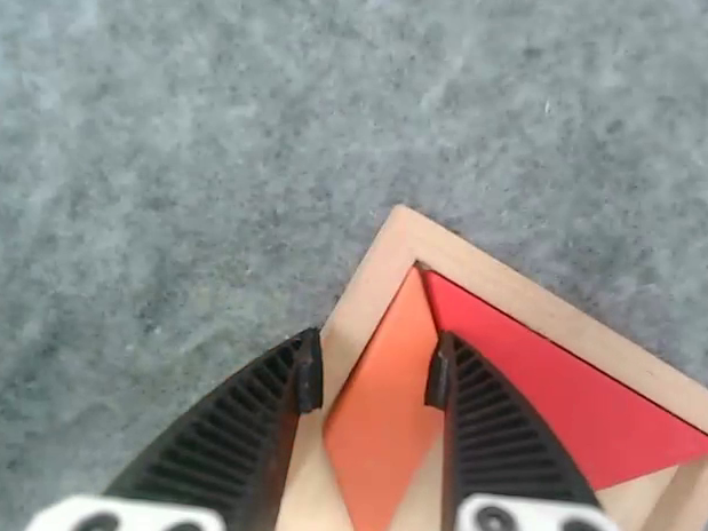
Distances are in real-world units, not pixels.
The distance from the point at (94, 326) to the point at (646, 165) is 0.151 meters.
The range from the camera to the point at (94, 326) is 0.132 meters.
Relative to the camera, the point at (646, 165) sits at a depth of 0.141 meters.
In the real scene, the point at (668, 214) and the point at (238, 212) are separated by 0.116 meters, point to point.
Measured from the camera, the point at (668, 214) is 0.144 meters away.
